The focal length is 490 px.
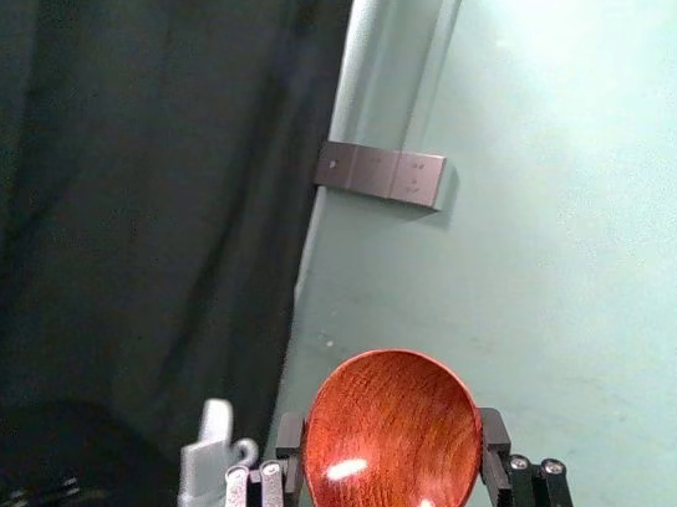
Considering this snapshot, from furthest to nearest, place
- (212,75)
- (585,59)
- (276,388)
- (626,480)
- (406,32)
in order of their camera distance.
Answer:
1. (276,388)
2. (406,32)
3. (212,75)
4. (585,59)
5. (626,480)

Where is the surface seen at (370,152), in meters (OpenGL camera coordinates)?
(0.058, 0.183, -0.882)

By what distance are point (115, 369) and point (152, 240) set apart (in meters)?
0.24

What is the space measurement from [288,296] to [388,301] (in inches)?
8.14

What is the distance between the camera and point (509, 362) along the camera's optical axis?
755 mm

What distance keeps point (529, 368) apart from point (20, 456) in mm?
739

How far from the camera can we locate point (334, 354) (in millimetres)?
944

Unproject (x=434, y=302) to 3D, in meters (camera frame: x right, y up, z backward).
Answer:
(0.165, -0.084, -0.834)

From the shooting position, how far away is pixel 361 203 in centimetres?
93.5

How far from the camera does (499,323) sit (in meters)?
0.77

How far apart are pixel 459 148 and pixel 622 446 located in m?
0.51

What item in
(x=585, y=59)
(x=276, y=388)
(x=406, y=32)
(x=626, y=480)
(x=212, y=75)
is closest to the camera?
(x=626, y=480)

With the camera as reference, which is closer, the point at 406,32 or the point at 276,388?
the point at 406,32

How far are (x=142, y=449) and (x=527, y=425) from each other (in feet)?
1.94

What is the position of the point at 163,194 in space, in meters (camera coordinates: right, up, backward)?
(-0.292, 0.099, -0.830)

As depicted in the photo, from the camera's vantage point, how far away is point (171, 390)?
92.7 cm

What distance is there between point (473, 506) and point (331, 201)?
0.59 metres

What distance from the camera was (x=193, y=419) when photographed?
3.161 feet

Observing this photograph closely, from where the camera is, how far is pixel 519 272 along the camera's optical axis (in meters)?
0.76

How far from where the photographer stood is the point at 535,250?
0.74 meters

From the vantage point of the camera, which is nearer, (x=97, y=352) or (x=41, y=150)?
(x=41, y=150)

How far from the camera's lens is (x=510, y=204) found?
0.77 metres
